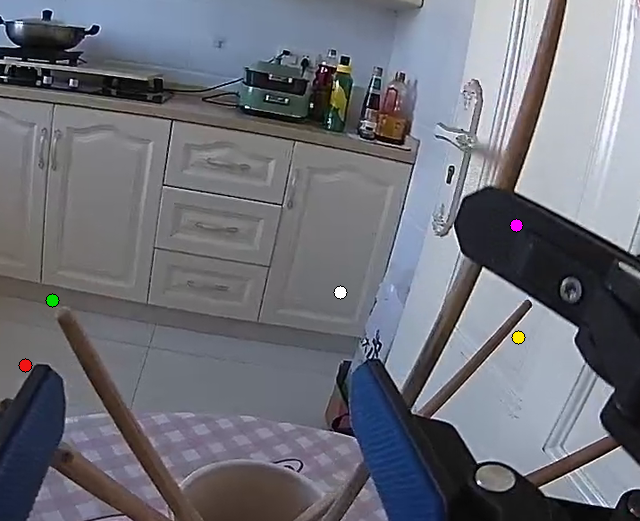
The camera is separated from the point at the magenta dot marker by 12 cm.
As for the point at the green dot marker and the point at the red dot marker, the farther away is the point at the green dot marker.
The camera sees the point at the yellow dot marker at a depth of 69 cm.
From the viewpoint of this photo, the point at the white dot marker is 197 cm away.
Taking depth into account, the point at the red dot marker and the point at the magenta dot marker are 166 cm apart.
